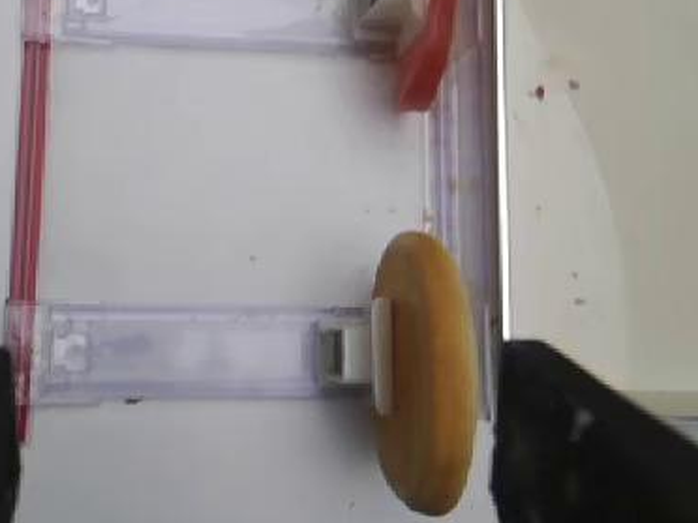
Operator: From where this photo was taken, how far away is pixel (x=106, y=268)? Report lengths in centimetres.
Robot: 35.4 centimetres
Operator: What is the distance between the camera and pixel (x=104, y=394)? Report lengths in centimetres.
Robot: 35.0 centimetres
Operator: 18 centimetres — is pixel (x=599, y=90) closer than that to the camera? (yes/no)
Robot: No
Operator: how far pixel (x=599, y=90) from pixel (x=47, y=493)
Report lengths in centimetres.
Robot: 27.8 centimetres
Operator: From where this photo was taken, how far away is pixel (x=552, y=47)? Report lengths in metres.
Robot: 0.400 metres
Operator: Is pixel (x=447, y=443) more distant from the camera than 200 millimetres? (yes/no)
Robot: Yes
